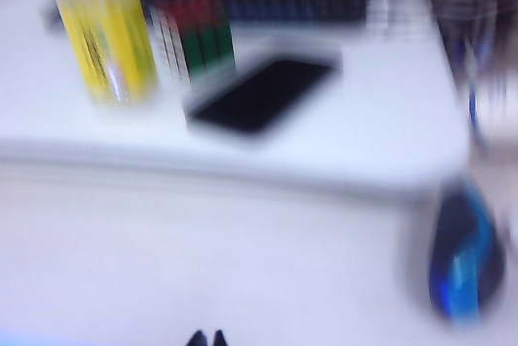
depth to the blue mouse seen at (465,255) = 10 in.
